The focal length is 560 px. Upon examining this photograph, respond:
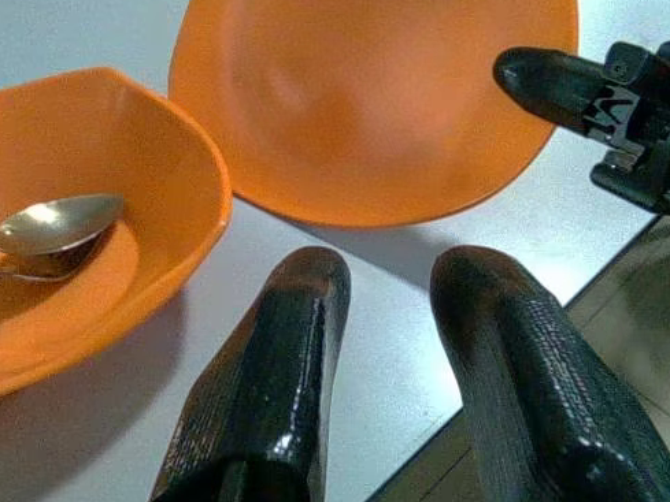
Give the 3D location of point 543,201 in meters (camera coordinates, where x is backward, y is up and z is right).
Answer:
(-0.330, 0.029, 0.124)

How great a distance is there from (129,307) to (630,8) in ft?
1.59

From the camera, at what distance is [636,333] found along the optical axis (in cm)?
103.5

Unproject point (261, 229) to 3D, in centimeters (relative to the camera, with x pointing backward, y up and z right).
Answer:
(-31.5, 1.3, -4.1)

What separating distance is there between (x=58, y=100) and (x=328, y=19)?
6.16 inches

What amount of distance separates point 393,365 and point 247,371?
7.94 inches

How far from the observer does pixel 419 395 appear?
25.2 cm

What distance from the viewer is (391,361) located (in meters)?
0.26

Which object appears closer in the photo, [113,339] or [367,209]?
[113,339]

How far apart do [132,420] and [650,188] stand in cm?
23.1

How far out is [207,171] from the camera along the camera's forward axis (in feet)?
0.89

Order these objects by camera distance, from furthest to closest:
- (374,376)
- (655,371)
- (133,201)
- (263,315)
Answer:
(655,371), (133,201), (374,376), (263,315)

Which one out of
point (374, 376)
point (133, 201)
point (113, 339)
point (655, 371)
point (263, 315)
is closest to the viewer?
point (263, 315)

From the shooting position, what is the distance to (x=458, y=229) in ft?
1.04

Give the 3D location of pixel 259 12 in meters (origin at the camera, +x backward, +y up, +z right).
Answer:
(-0.330, 0.144, -0.046)

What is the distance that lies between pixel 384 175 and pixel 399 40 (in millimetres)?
75

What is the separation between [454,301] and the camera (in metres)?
0.09

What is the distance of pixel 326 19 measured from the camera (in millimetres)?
318

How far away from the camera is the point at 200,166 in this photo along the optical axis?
0.28 metres

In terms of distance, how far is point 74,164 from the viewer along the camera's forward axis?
306 millimetres

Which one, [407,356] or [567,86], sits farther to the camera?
[407,356]

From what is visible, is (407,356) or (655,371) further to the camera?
(655,371)

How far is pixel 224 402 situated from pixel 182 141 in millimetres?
244
